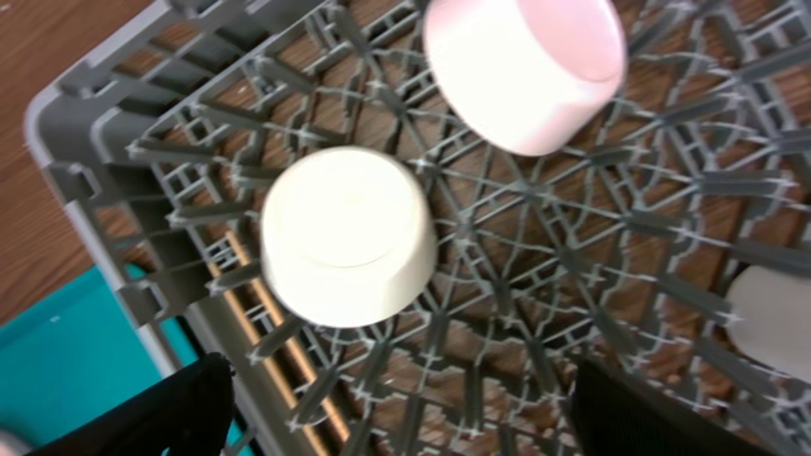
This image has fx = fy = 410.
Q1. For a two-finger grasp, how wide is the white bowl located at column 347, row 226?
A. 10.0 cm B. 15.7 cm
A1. A

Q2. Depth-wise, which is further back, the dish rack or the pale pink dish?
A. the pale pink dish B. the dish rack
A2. B

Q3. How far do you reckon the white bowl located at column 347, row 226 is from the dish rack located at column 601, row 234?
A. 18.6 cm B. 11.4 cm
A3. A

